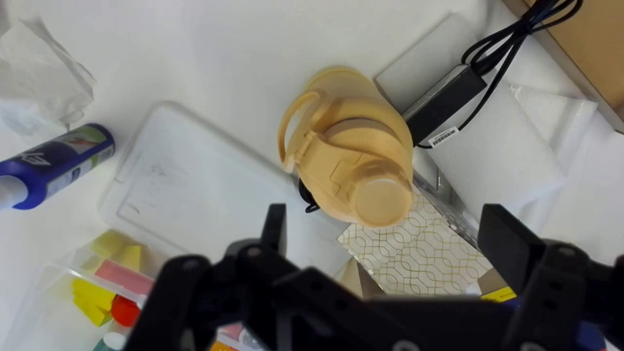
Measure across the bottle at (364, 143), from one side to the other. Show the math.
Real span ≈ 8.6 cm
Opposite edges: (308, 190), (399, 114)
Apparent span = √((399 - 308)² + (190 - 114)²) = 119 px
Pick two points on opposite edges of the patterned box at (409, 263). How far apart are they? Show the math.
Real span ≈ 10.3 cm
Opposite edges: (383, 290), (449, 225)
Apparent span = √((449 - 383)² + (290 - 225)²) = 93 px
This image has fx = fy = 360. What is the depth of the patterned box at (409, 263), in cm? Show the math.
Depth = focal length · real span / apparent span = 360 · 10.3 / 93 = 39.9 cm
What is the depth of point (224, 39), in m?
0.421
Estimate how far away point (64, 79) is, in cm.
42.8
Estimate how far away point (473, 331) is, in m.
0.084
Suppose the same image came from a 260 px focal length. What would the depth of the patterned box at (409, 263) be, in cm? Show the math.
Depth = focal length · real span / apparent span = 260 · 10.3 / 93 = 28.8 cm
